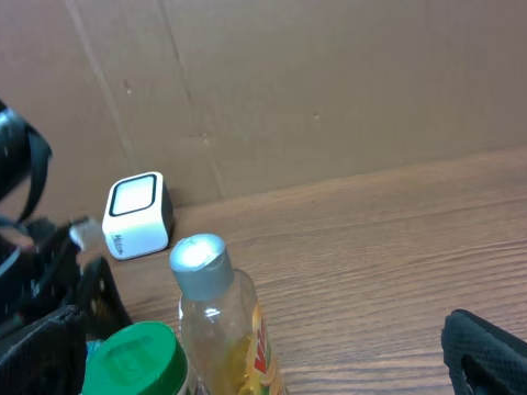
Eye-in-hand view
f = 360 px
- To close the gap between the yellow bottle at pixel 224,328 and the green-lidded jar by moving only the yellow bottle at pixel 224,328, which way should the arm slide it in the image, right or left?
- left
- With sorted(objs, key=lambda o: o.x), would the green-lidded jar appear before or after a detection at the image's centre column?
- before
- If the items were listed from top to bottom as they appear in the image, would the green-lidded jar come after the silver cap at pixel 200,261?
- yes
